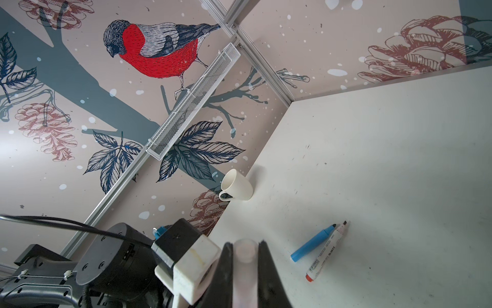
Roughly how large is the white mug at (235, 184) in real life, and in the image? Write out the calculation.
True span ≈ 10.8 cm
Edge pixels: (221, 185), (250, 184)
Span in pixels = sqrt((250 - 221)^2 + (185 - 184)^2) = 29 px
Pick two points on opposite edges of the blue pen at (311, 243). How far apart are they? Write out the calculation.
True span ≈ 11.5 cm
Edge pixels: (292, 259), (335, 226)
Span in pixels = sqrt((335 - 292)^2 + (259 - 226)^2) = 54 px
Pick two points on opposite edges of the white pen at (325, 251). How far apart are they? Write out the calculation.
True span ≈ 13.3 cm
Edge pixels: (308, 280), (345, 220)
Span in pixels = sqrt((345 - 308)^2 + (280 - 220)^2) = 70 px
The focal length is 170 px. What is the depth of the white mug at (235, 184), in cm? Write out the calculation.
Depth = focal length * true span / span in pixels = 170 * 10.8 / 29 = 63.3 cm
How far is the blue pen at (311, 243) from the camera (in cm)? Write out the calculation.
Depth = focal length * true span / span in pixels = 170 * 11.5 / 54 = 36.2 cm
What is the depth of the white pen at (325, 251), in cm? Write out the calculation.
Depth = focal length * true span / span in pixels = 170 * 13.3 / 70 = 32.3 cm
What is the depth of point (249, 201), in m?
0.627
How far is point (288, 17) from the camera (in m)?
0.544
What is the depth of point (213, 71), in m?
0.637
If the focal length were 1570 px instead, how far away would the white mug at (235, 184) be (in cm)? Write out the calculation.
Depth = focal length * true span / span in pixels = 1570 * 10.8 / 29 = 584.7 cm
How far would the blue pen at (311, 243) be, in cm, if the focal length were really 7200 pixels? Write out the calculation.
Depth = focal length * true span / span in pixels = 7200 * 11.5 / 54 = 1533.3 cm
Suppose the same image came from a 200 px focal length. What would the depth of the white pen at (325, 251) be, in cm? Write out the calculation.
Depth = focal length * true span / span in pixels = 200 * 13.3 / 70 = 38.0 cm
